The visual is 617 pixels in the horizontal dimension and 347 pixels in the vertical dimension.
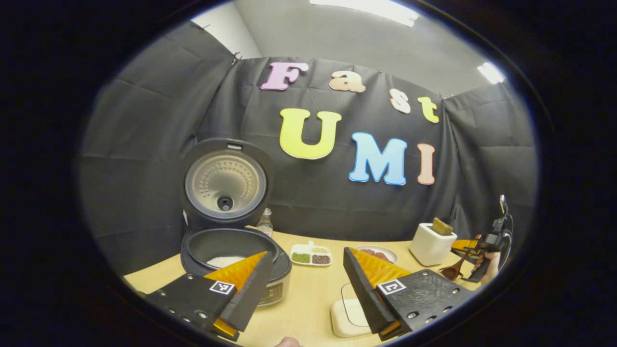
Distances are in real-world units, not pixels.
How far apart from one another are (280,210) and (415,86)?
1.308 meters

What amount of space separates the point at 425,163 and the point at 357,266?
949 mm

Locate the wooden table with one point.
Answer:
[309,299]

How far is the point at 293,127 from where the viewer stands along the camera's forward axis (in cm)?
81.6

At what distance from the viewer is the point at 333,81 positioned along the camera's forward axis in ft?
2.564

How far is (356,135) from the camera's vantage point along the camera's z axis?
79.2 cm

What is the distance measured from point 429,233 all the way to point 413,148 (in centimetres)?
56.1

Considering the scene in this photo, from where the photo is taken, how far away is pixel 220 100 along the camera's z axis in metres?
0.800

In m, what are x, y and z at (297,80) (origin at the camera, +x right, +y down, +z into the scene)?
(-0.073, -0.687, 0.790)

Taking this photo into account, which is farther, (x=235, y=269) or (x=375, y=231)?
(x=375, y=231)

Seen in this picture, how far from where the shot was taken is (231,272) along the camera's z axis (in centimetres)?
8.7

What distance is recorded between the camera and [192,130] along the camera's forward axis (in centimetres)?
72.7

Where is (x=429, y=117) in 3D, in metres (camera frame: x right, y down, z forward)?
(0.786, -0.441, 0.709)

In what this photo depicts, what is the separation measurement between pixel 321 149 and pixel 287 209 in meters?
0.445

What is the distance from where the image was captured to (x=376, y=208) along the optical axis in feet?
2.735

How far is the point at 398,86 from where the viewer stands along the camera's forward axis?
713 mm

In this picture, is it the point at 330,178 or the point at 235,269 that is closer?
the point at 235,269
